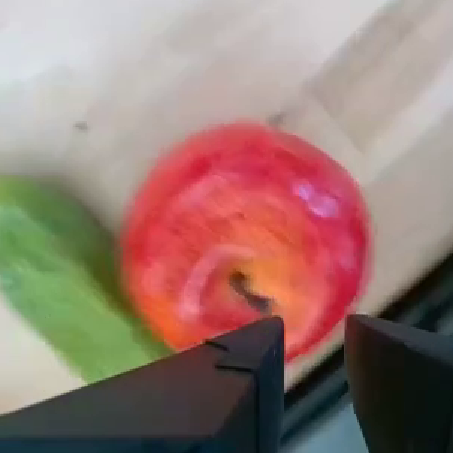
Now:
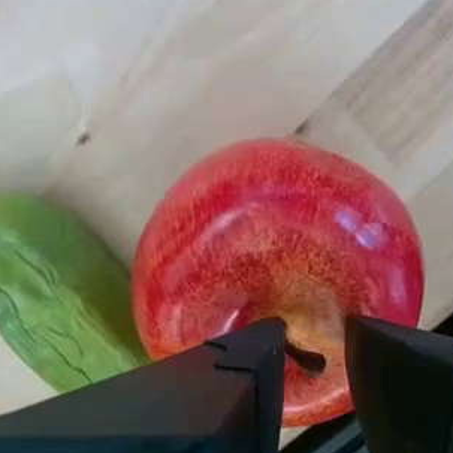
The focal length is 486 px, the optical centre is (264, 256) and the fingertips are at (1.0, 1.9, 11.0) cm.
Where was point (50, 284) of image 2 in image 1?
[53, 257]
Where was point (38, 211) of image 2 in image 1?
[40, 193]
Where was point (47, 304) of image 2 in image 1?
[50, 274]
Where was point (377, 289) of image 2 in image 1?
[331, 255]
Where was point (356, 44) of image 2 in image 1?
[324, 41]
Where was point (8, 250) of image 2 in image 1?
[15, 228]
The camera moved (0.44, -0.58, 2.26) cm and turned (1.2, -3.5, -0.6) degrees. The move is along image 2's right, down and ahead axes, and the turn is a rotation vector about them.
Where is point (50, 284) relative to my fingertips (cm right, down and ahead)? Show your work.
Match in image 1: (53, 257)
Lens distortion: small
Without the rotation = (53, 257) rotated by (-1.2, 3.5, 0.6) degrees = (87, 265)
Parallax in x = 87 - 50 = 37 px
Pixels from centre = 87 - 264 = -177 px
Depth = (focal length × move right - pixels from centre × move ahead) / parallax = (486 × 0.44 - (-177) × 2.26) / 37 = (213.84 - (-400.02)) / 37 = 613.86 / 37 = 16.6 cm
Right of the camera = (x - centre x) × depth / focal length = (50 - 264) × 16.6 / 486 = -7.3 cm
Down from the camera = (y - centre y) × depth / focal length = (284 - 256) × 16.6 / 486 = 1.0 cm
From the fingertips = (right, down, depth) - fingertips = (-7.3, 1.0, 16.6) - (1.0, 1.9, 11.0) = (-8.3, -0.9, 5.6) cm
Between the fingers? no
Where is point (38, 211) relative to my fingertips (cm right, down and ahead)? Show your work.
Match in image 1: (40, 193)
Lens distortion: small
Without the rotation = (40, 193) rotated by (-1.2, 3.5, 0.6) degrees = (76, 203)
Parallax in x = 76 - 38 = 38 px
Pixels from centre = 76 - 264 = -188 px
Depth = (focal length × move right - pixels from centre × move ahead) / parallax = (486 × 0.44 - (-188) × 2.26) / 38 = (213.84 - (-424.88)) / 38 = 638.72 / 38 = 16.8 cm
Right of the camera = (x - centre x) × depth / focal length = (38 - 264) × 16.8 / 486 = -7.8 cm
Down from the camera = (y - centre y) × depth / focal length = (211 - 256) × 16.8 / 486 = -1.6 cm
From the fingertips = (right, down, depth) - fingertips = (-7.8, -1.6, 16.8) - (1.0, 1.9, 11.0) = (-8.8, -3.5, 5.8) cm
Between the fingers? no
